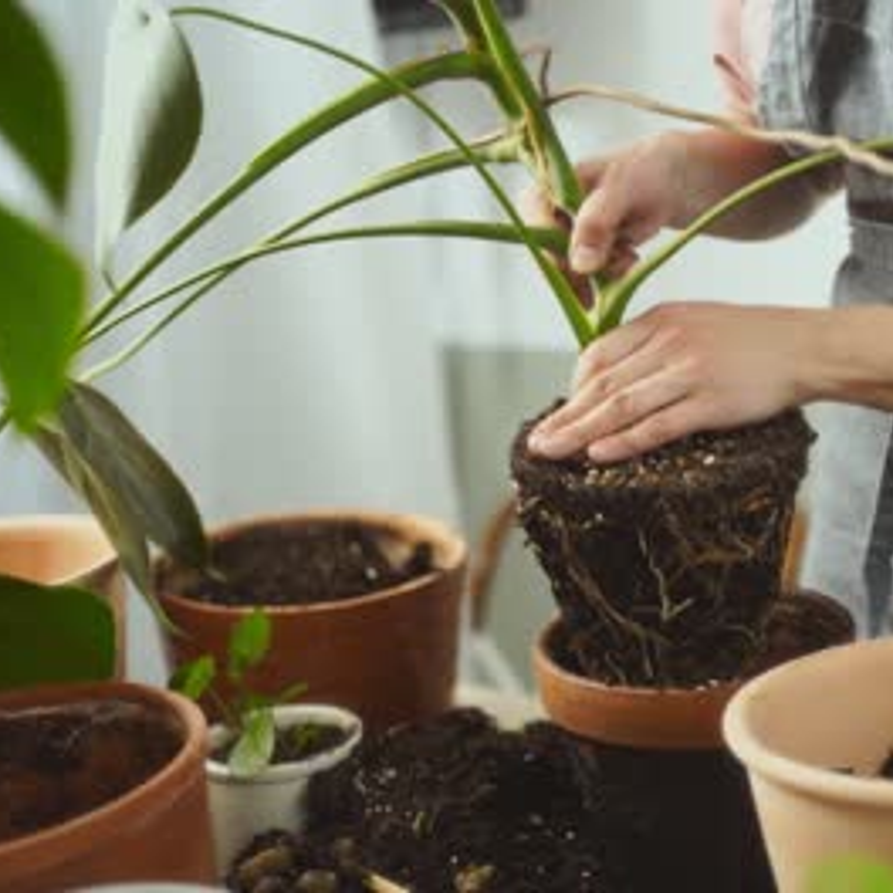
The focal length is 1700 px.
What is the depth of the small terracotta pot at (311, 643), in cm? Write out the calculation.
Endpoints: (163, 598), (466, 598)
Real size ≈ 16.5 cm
Apparent size = 466 - 163 = 303 px
Depth = focal length * real size / apparent size = 1700 * 16.5 / 303 = 92.6 cm
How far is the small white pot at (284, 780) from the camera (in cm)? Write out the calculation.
Endpoints: (220, 724), (220, 879)
Real size ≈ 7.5 cm
Apparent size = 879 - 724 = 155 px
Depth = focal length * real size / apparent size = 1700 * 7.5 / 155 = 82.3 cm
